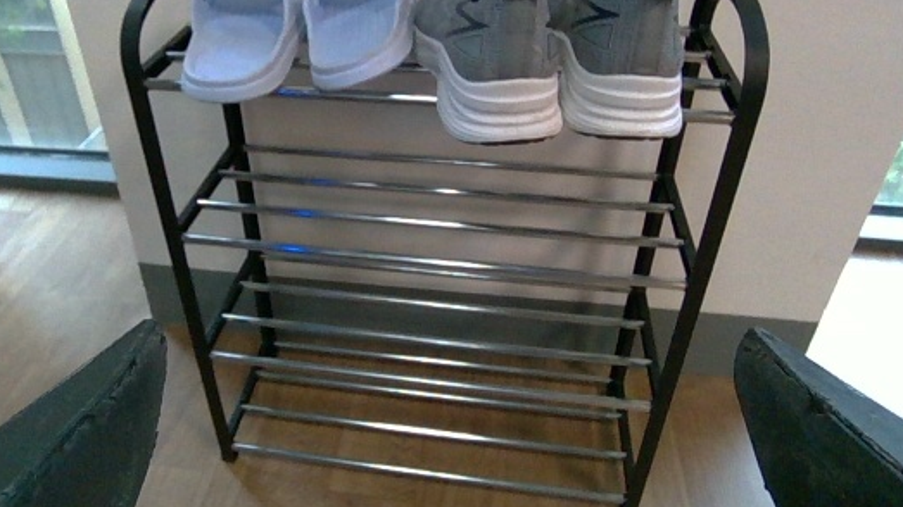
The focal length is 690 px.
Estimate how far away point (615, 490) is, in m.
0.831
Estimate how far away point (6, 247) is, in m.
1.245
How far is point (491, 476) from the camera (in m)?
0.849
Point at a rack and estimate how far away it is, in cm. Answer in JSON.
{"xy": [486, 380], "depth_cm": 97.5}
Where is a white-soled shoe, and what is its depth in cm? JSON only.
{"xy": [247, 23], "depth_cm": 58.1}
